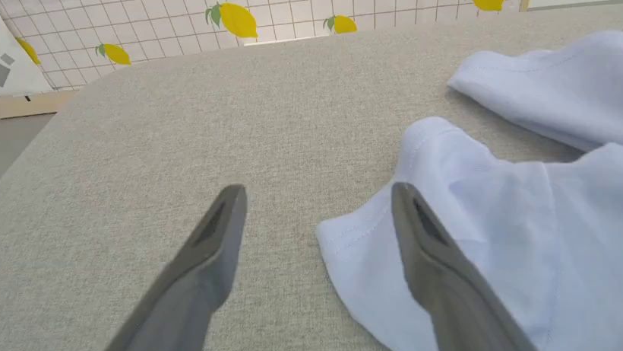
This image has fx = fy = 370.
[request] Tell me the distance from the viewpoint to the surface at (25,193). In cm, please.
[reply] 28.8
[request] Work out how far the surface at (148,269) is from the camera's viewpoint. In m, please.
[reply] 0.212
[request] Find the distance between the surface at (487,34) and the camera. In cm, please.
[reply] 36.0
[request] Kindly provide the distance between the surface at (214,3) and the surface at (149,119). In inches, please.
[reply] 25.2
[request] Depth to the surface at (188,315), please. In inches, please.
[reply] 2.8
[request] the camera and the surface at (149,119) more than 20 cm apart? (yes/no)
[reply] yes
